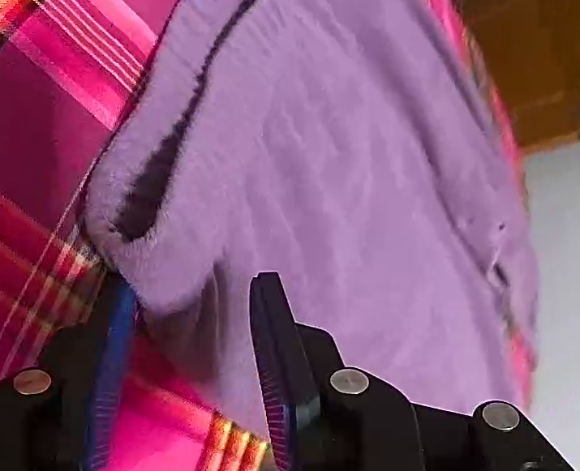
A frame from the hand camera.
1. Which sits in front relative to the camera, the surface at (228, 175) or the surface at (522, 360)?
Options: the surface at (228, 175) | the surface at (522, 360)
the surface at (228, 175)
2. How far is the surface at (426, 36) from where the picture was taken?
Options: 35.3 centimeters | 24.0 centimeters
35.3 centimeters
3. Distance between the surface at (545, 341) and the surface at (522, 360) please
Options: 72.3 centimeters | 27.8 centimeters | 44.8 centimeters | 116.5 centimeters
72.3 centimeters
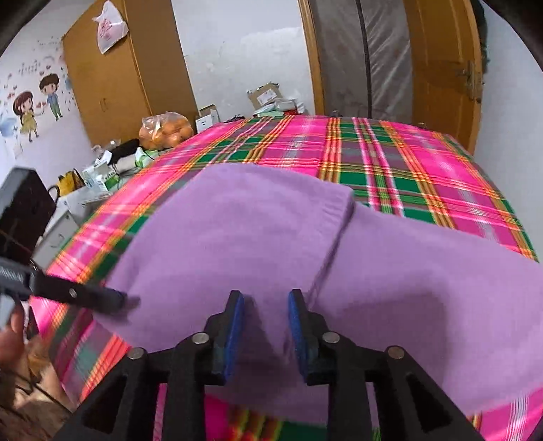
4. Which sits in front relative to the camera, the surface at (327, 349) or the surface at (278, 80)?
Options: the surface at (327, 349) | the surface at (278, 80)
the surface at (327, 349)
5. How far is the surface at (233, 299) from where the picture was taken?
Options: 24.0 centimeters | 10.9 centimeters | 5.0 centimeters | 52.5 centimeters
10.9 centimeters
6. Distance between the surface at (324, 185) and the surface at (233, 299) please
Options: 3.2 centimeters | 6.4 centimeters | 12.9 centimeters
12.9 centimeters
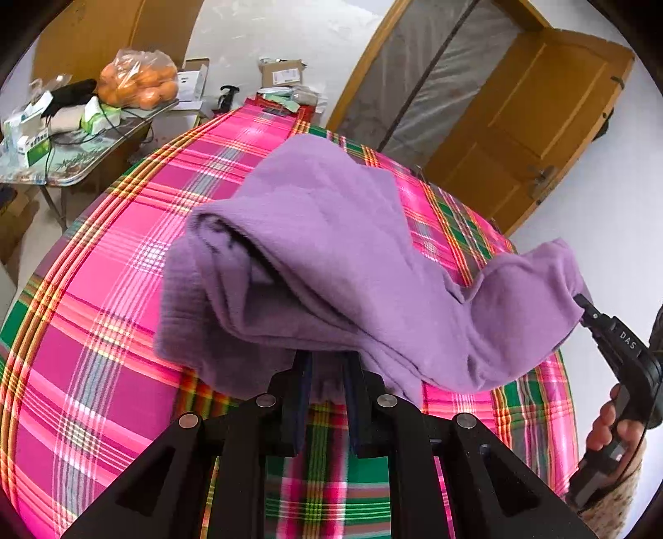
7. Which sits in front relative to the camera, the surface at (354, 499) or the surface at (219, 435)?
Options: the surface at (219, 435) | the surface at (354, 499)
the surface at (219, 435)
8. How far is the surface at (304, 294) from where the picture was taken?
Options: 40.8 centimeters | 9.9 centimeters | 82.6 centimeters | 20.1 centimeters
9.9 centimeters
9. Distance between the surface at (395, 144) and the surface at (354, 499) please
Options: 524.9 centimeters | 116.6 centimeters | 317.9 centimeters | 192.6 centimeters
192.6 centimeters
